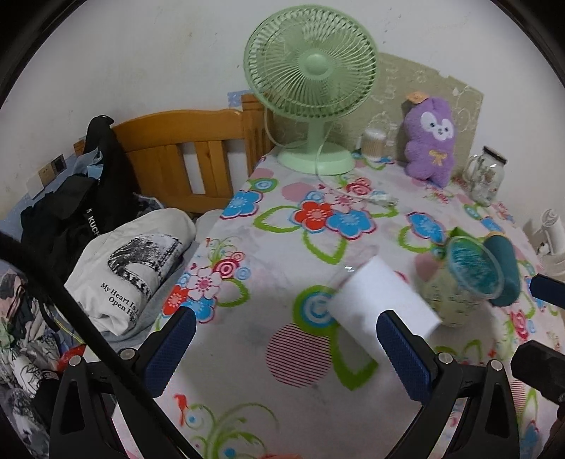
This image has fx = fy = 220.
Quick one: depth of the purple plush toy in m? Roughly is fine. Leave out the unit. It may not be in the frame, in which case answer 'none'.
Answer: 0.36
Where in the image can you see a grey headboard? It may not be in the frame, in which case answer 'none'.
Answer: none
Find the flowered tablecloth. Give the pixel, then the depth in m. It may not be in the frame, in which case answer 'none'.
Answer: (283, 247), 0.27 meters
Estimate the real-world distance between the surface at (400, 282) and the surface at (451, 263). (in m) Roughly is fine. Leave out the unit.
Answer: 0.06
